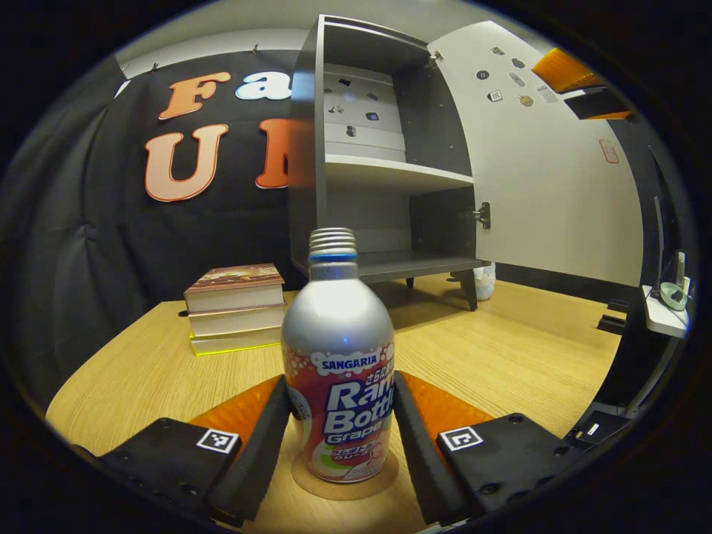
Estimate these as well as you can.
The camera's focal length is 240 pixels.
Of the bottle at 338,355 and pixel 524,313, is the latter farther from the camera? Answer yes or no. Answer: Yes.
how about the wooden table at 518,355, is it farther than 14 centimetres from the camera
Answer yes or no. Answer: Yes.
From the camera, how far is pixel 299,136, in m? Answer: 0.429 metres.
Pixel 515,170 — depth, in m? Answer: 0.345 metres.
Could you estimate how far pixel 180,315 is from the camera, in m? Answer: 0.499 metres.
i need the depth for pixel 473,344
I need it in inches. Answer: 14.1 inches.
